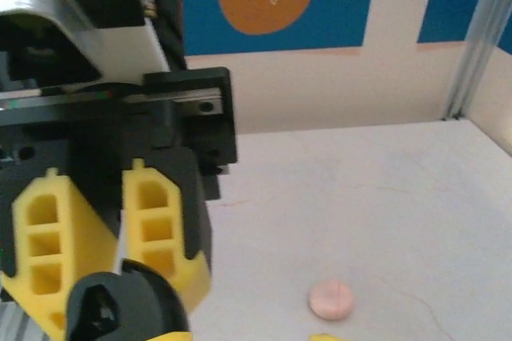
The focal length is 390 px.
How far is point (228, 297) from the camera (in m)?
0.459
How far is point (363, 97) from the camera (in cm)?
80.1
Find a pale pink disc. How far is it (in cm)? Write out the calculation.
Pixel: (331, 298)
Endpoints: (307, 299), (354, 299)
Span in the image = 354 - 307 = 47 px
Real span: about 5.2 cm
Depth = focal length * real span / span in the image = 390 * 5.2 / 47 = 43.1 cm
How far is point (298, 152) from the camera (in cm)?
68.8
